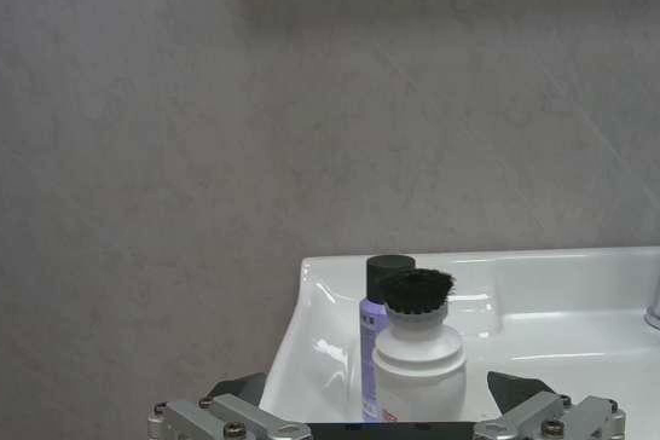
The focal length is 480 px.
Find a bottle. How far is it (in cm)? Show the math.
Position in the image: (418, 355)
Opposite edges: (376, 345), (462, 345)
Apparent size = 462 − 376 = 86 px
True size ≈ 3.7 cm
Distance from the camera = focal length × true size / apparent size = 480 × 3.7 / 86 = 20.7 cm
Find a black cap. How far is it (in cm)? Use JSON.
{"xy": [381, 266], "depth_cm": 31.3}
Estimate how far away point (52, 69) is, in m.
0.499
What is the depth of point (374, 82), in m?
0.495
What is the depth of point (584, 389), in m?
0.443
